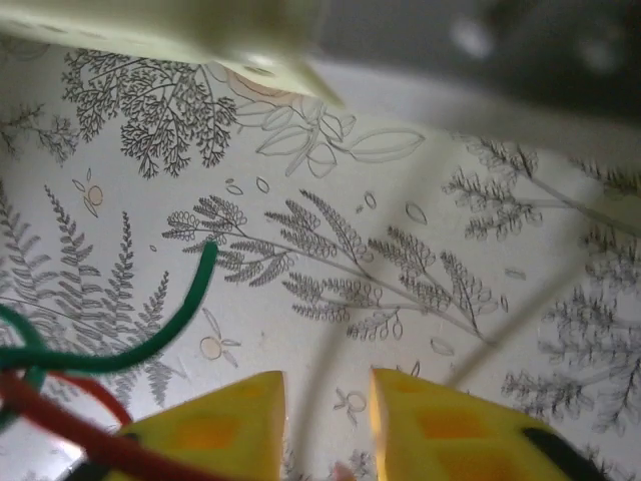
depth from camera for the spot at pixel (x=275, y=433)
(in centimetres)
8.1

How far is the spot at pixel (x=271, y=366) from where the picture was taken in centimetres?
12.4

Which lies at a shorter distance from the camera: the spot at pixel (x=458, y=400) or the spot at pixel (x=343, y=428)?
spot at pixel (x=458, y=400)

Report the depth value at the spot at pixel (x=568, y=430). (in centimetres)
9.6

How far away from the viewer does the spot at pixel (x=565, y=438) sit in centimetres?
9.6

